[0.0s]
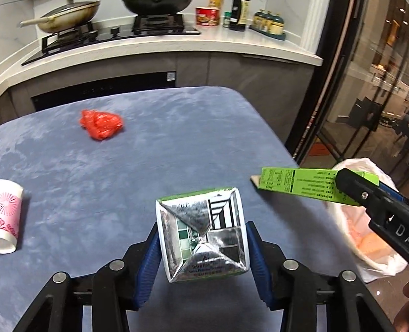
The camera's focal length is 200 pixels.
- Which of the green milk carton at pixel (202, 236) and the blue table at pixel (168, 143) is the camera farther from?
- The blue table
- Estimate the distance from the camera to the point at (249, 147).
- About 13.1 inches
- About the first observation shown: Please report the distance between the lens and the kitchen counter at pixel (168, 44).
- About 22.7 inches
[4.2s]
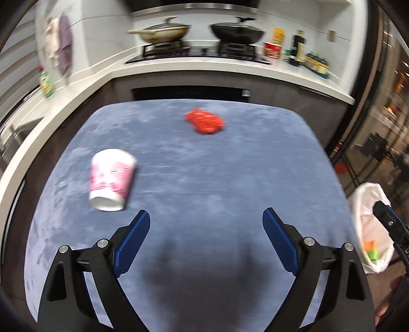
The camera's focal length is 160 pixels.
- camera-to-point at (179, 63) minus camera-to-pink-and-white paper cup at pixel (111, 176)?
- About 14.4 inches
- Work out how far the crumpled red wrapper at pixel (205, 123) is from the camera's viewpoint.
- About 12.3 inches
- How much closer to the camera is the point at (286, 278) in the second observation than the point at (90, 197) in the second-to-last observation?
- 3.1 inches
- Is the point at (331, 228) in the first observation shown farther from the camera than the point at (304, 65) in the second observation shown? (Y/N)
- N
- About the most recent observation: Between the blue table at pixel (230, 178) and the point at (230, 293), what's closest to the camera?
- The point at (230, 293)
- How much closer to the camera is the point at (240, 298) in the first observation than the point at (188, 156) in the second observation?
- 4.5 inches
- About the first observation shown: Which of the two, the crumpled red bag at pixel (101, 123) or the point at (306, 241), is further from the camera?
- The crumpled red bag at pixel (101, 123)
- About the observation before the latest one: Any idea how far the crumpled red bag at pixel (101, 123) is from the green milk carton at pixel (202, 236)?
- About 10.8 inches
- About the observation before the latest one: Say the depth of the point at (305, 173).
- About 7.2 inches
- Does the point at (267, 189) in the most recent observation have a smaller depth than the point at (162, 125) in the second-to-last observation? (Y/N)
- Y
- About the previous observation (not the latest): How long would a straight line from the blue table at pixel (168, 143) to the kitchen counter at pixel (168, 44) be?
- About 17.7 inches
